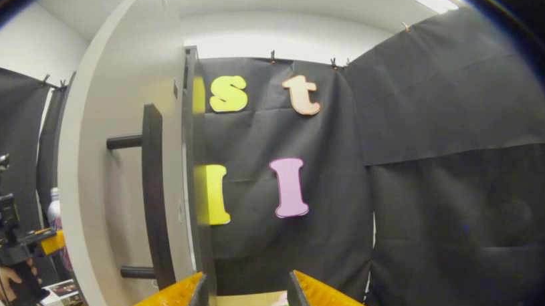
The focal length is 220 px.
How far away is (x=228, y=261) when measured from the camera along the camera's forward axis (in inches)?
35.19

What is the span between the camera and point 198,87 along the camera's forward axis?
576 millimetres

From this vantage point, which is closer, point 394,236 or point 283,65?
point 394,236

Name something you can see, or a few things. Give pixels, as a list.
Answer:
- black bar handle (151, 194)

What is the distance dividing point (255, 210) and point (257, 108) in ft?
1.917

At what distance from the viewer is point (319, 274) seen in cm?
93.2

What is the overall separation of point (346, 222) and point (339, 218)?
47 mm

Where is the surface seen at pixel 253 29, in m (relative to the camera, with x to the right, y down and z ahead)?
(-0.091, -0.978, 1.258)

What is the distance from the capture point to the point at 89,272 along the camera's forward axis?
6.1 centimetres

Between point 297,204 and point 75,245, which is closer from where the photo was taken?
point 75,245

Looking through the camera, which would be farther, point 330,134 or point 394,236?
point 330,134

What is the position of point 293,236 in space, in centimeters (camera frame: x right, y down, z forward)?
(11.2, 44.9, 96.1)

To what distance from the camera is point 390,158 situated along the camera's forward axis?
35.82 inches

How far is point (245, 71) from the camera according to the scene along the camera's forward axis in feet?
3.759

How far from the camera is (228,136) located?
104.6 cm

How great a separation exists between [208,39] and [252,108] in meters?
0.679

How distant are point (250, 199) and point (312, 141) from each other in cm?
44.4

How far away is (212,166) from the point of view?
1.004m
